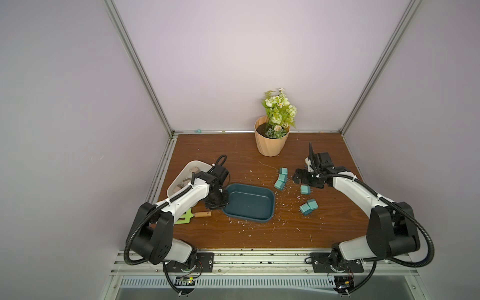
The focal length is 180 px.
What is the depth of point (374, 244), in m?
0.458
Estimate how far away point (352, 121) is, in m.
1.155
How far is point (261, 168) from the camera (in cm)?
105.0
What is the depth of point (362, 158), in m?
1.134
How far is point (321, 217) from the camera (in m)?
0.867
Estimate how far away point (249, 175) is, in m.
1.027
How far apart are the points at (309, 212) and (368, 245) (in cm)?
38.9
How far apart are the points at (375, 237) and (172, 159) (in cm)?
102.5
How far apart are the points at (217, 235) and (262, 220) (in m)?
0.227
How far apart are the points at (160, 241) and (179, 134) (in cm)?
93.8
